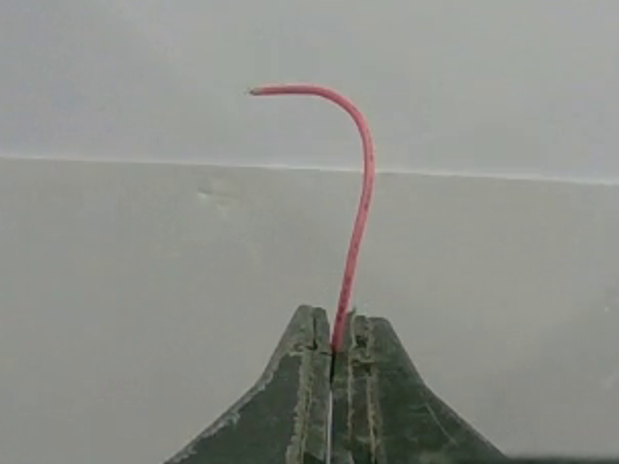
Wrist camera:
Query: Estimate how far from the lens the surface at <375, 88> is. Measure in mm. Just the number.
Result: 659
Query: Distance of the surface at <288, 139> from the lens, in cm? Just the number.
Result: 65.7
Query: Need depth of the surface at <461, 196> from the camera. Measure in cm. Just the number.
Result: 71.7
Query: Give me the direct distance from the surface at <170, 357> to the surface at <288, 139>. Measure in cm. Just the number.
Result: 19.5
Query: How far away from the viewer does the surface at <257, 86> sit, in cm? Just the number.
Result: 63.2
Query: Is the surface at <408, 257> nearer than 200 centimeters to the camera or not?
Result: yep
